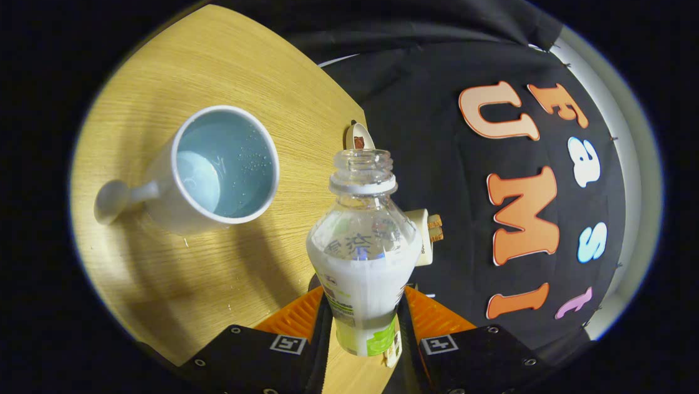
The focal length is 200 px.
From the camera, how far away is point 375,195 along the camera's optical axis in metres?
0.084

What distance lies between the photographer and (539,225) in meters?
0.496

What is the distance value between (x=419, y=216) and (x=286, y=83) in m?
0.476

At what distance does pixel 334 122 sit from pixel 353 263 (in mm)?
523

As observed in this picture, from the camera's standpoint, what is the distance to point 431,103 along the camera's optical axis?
70.2cm

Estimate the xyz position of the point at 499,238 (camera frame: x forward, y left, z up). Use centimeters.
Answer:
(56.4, -52.5, -16.6)

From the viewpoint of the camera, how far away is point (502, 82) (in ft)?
1.864

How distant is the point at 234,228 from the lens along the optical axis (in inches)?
7.51

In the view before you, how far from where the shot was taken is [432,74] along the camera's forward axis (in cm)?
70.1

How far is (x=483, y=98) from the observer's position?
2.007 ft

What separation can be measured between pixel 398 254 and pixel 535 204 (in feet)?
2.530

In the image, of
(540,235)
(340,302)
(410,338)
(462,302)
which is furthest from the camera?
(462,302)

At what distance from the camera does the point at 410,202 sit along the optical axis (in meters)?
0.709

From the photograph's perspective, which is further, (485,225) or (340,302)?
(485,225)

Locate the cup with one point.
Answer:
[217,170]

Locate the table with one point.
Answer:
(211,64)

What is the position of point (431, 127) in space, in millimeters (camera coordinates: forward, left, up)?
(697, -306, 311)

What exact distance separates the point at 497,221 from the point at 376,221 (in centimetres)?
69.9
